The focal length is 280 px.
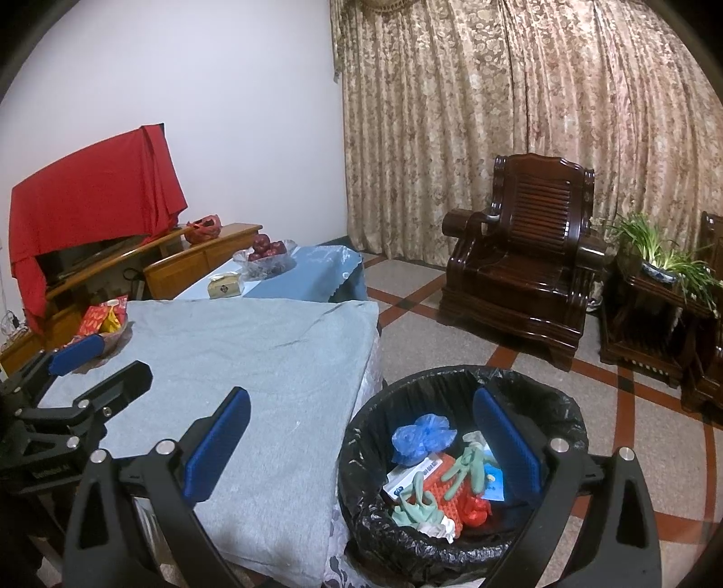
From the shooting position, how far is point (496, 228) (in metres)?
1.589

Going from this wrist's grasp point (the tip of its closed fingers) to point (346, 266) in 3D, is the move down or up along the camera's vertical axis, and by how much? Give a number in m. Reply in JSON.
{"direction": "up", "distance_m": 0.225}

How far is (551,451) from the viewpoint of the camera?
6.2 cm

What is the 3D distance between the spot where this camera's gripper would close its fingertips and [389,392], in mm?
309

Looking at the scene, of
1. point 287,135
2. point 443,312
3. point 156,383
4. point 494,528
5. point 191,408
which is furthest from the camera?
point 287,135

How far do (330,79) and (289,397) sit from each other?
9.535 ft

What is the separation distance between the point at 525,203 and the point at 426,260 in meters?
1.091

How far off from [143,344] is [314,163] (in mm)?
2218

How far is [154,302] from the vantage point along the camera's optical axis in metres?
0.894

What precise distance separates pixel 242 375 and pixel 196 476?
500mm

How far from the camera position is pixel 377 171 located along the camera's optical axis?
2.351 metres

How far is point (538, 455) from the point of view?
6.4 cm

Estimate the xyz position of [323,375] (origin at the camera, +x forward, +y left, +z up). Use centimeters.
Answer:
(50.5, 7.1, -12.4)

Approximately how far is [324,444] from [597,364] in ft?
4.770

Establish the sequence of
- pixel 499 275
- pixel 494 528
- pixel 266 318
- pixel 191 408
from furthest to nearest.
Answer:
pixel 499 275 > pixel 266 318 > pixel 191 408 > pixel 494 528

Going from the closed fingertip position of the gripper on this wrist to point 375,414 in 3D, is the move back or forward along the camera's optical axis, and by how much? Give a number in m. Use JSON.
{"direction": "forward", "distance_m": 0.262}

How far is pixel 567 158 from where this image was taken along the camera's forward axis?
48.53 inches

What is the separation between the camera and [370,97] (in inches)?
80.13

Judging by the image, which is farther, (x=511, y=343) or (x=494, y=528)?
(x=511, y=343)

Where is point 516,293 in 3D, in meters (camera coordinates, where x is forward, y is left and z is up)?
(1.153, -0.720, 0.071)

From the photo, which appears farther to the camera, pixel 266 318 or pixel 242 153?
pixel 242 153

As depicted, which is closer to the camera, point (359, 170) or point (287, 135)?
point (287, 135)

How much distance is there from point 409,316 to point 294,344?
3.702 feet

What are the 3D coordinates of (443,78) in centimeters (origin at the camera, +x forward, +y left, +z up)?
(154.9, -64.2, 181.1)

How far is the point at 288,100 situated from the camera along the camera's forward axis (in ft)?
6.081

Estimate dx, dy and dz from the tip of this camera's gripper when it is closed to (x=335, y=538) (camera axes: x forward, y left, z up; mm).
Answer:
(120, 32, -242)

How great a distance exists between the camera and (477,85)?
139.3 cm
